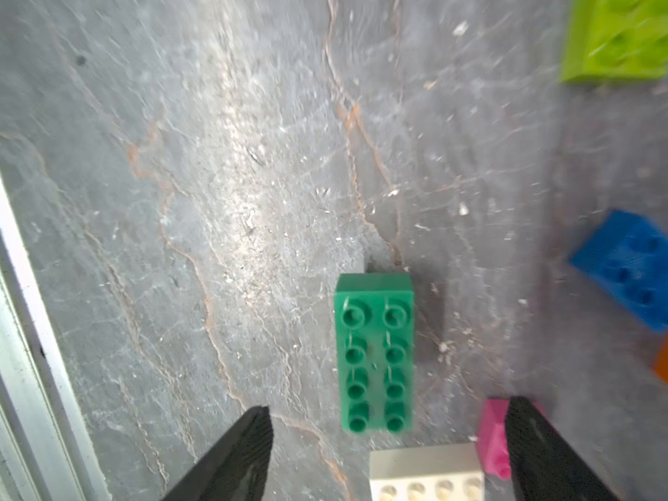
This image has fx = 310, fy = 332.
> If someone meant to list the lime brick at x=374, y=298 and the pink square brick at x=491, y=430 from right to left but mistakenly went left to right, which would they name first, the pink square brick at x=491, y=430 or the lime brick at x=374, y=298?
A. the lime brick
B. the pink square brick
A. the lime brick
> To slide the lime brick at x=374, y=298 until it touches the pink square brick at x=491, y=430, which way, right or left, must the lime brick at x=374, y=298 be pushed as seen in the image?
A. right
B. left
A. right
